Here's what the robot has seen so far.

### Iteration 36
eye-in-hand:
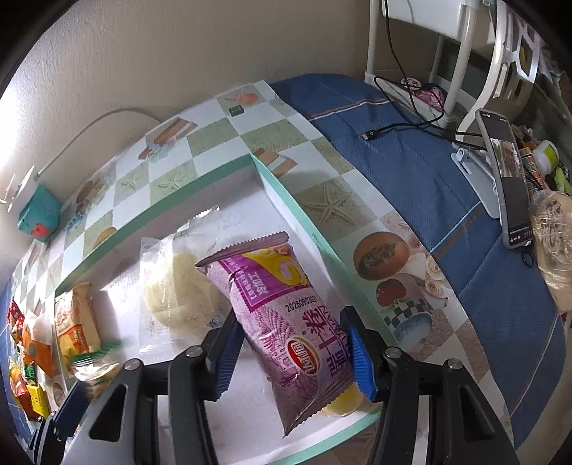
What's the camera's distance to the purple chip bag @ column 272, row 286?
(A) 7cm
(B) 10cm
B

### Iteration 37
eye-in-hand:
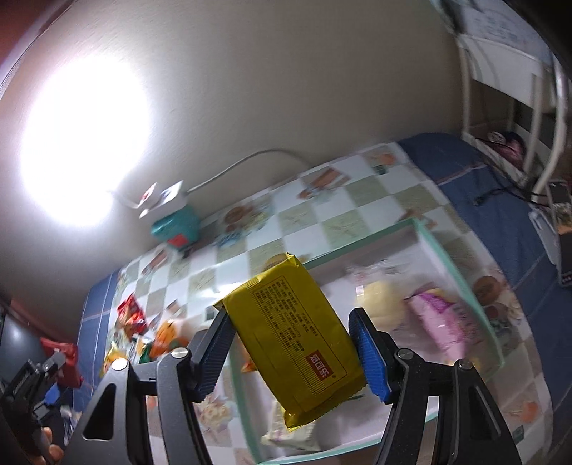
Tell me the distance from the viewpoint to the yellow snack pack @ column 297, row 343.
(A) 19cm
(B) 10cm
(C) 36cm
B
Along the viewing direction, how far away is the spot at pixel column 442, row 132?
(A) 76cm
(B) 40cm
B
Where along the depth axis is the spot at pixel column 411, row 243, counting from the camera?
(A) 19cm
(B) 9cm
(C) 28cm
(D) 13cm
C
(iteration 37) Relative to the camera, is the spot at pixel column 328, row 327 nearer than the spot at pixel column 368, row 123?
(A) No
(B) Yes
B

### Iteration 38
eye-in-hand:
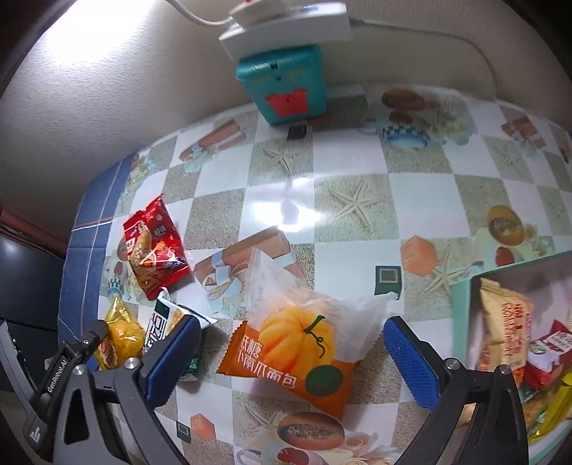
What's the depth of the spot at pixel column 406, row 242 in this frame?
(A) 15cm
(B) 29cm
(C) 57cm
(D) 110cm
A
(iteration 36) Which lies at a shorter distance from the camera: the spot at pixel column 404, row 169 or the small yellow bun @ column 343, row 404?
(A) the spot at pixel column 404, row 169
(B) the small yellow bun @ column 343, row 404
B
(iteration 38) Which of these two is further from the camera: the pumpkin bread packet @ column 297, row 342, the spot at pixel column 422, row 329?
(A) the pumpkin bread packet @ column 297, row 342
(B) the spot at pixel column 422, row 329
B
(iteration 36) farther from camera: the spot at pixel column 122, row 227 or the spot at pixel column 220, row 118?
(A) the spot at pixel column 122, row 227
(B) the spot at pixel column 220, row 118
B
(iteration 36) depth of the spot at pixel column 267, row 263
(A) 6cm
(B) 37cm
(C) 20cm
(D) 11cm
D
